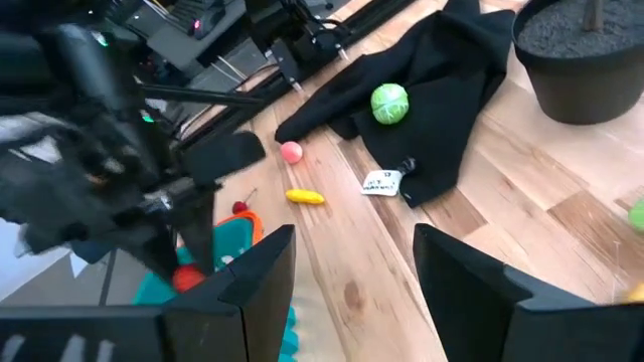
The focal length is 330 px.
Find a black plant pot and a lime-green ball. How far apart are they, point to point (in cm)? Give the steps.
Black plant pot: at (589, 86), depth ≈ 27.2 cm
Lime-green ball: at (389, 102), depth ≈ 42.4 cm
Offset in the image plane ≈ 14.2 cm
Depth offset = 42.4 − 27.2 = 15.2 cm
Total distance = √(offset in the image plane² + depth offset²) = √(14.2² + 15.2²) = 20.8 cm
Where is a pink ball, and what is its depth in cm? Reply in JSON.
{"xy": [292, 149], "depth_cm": 50.0}
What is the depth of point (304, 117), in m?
0.533
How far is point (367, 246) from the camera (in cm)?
36.3
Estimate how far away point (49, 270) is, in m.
2.659
